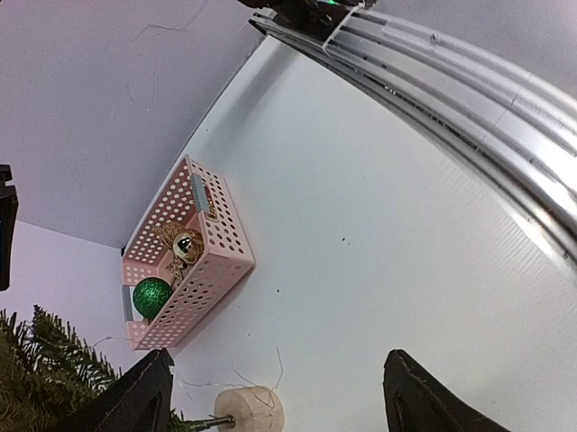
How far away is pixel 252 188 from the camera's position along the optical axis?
1.499ft

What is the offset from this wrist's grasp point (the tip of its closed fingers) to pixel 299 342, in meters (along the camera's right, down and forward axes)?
(0.022, 0.094, 0.229)

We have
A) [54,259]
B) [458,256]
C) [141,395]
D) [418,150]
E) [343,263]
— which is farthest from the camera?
[54,259]

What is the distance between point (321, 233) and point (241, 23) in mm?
536

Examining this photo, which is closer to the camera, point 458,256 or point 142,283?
point 458,256

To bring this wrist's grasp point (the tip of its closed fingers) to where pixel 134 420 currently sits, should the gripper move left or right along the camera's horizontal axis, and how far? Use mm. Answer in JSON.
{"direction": "left", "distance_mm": 40}

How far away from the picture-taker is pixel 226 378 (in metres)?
0.386

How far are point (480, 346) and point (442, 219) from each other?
0.117 metres

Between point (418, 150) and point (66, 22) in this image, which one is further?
point (66, 22)

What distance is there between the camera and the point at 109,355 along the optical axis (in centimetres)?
58.6

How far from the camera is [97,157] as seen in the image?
2.154 feet

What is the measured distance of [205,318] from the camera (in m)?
0.457

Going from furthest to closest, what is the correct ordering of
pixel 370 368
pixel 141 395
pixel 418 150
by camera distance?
pixel 418 150 > pixel 370 368 > pixel 141 395

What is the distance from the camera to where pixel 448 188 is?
0.253 meters

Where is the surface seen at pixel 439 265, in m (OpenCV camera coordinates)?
(0.139, 0.048, 0.241)

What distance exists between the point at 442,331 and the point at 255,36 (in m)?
0.685

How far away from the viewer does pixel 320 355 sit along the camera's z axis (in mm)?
298

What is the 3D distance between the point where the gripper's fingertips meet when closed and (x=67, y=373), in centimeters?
19.6

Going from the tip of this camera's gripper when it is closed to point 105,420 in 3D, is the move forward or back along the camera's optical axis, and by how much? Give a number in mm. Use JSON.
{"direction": "back", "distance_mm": 42}

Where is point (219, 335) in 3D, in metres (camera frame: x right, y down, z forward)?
(-0.089, 0.183, 0.420)

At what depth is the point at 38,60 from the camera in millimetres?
450

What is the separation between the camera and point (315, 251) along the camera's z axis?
1.130 ft

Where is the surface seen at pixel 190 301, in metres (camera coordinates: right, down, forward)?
(-0.124, 0.127, 0.402)

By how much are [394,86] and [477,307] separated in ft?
0.816

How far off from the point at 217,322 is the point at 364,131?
335mm

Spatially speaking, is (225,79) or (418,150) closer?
(418,150)

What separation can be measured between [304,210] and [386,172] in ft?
0.369
